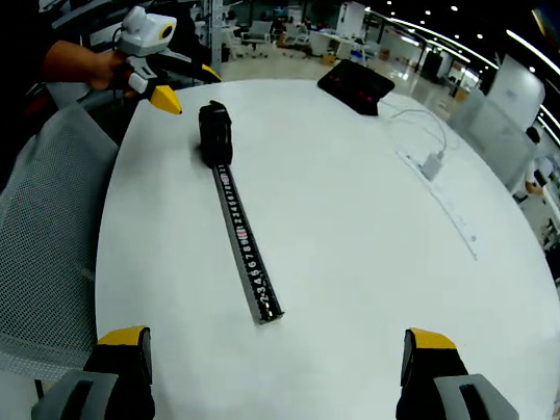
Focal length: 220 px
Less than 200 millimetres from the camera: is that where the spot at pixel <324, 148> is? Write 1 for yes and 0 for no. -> 0
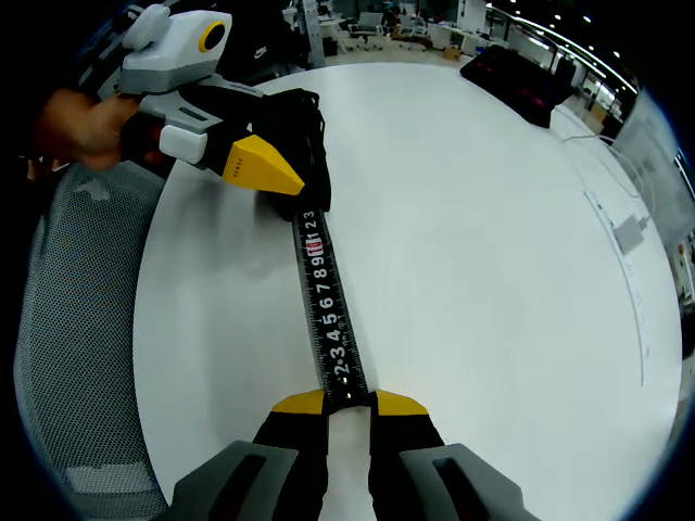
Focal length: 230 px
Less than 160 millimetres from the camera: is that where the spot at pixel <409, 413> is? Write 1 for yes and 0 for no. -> 1
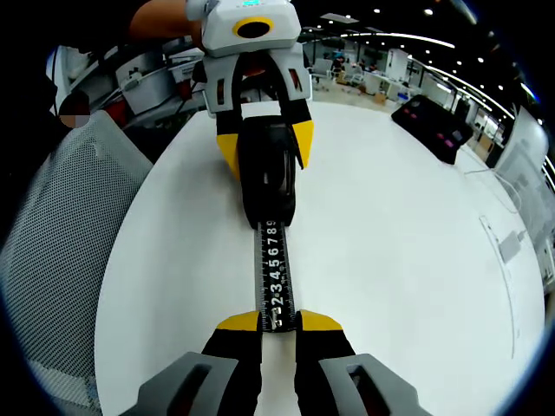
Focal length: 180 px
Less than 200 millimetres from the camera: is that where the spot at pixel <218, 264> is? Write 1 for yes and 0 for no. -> 1
